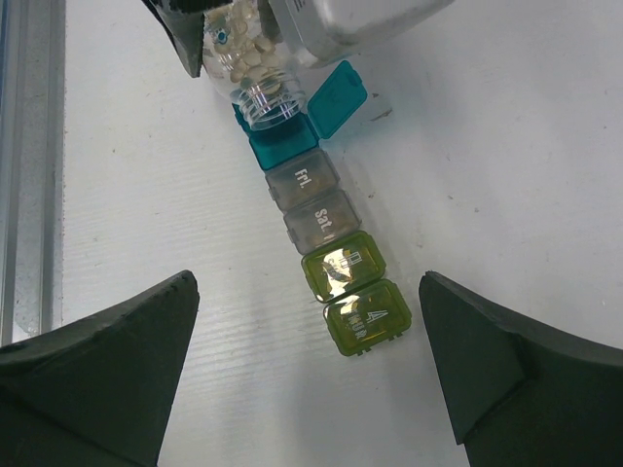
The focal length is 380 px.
(1) Which is the more distant of the point at x=162, y=391 and the point at x=15, y=335?
Solution: point at x=15, y=335
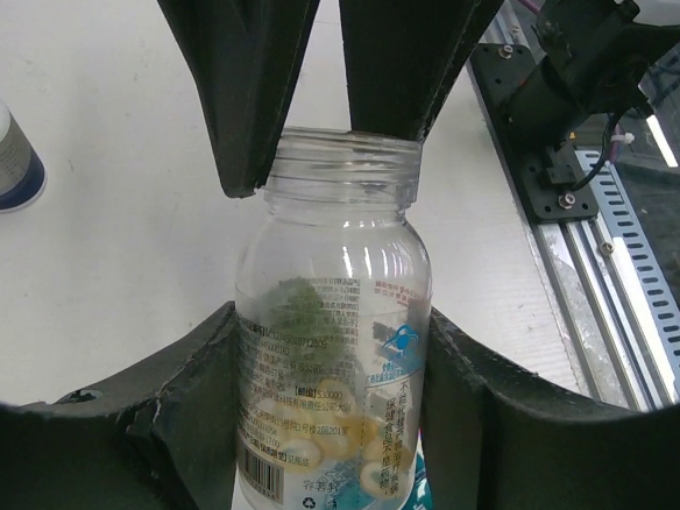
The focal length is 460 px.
(2) Which is the more distant of the point at x=528, y=327 and the point at x=438, y=496?
Solution: point at x=528, y=327
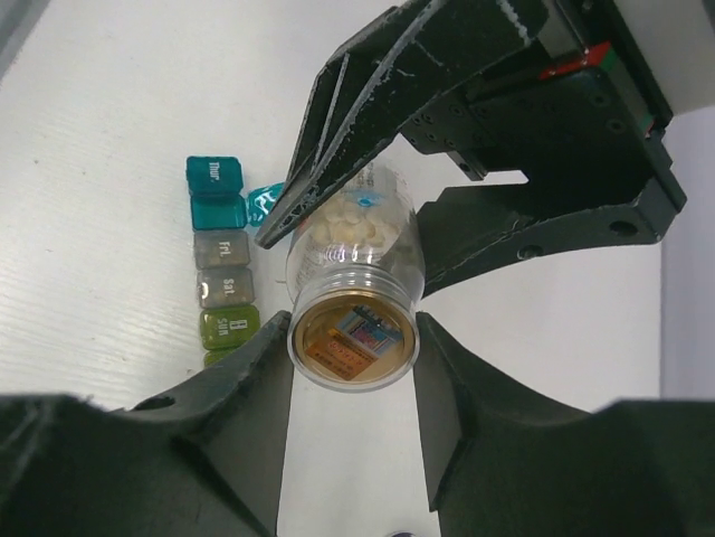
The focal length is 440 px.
(3) Which is the more distant of the point at x=64, y=77 and the point at x=457, y=33?
Solution: point at x=64, y=77
